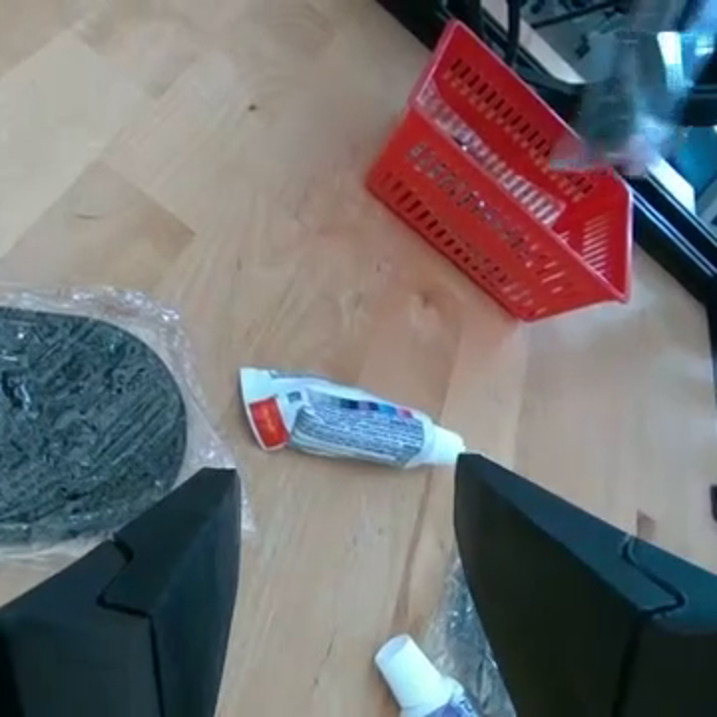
### Which way, right or left in the image, would the bagged dark disc be shoved if the white toothpaste tube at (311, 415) were pushed straight into it? Format: JSON
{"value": "left"}

### On a round trip from its current spot to the bagged dark disc and back, does the gripper's outbound leg head left in the camera view? Format: JSON
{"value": "yes"}

